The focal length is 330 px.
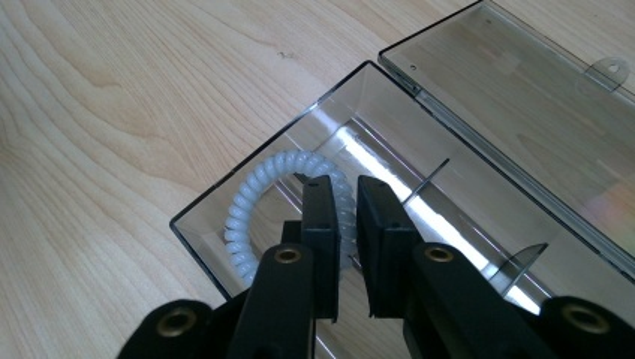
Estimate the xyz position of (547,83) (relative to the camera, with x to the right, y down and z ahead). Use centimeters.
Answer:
(14.9, -6.2, 20.9)

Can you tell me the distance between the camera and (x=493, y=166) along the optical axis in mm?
145

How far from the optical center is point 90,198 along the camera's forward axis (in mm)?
191

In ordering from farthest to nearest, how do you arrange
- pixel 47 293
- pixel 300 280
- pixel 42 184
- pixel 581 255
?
pixel 42 184 → pixel 47 293 → pixel 581 255 → pixel 300 280

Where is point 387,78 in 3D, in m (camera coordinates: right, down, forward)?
(0.035, -0.050, 0.161)

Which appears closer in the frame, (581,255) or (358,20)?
(581,255)

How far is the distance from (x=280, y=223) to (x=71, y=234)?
0.395 feet

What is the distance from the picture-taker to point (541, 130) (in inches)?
7.79

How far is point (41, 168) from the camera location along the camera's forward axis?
0.20 metres

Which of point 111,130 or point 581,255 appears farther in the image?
point 111,130

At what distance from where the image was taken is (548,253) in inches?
6.34

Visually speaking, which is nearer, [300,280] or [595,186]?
[300,280]

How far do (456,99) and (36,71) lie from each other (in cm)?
28.1

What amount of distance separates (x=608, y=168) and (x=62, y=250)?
12.49 inches

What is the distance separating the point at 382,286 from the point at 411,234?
1.4cm

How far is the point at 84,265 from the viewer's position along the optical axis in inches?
7.03

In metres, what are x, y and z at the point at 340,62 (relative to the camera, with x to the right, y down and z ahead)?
(0.016, -0.078, 0.218)

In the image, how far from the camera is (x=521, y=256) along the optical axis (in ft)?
0.54

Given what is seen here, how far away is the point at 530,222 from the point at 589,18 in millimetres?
160

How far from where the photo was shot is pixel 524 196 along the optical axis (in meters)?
0.14

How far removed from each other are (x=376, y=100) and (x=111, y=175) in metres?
0.16

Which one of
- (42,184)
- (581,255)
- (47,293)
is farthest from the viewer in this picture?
(42,184)

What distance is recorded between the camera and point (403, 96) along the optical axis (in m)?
0.16
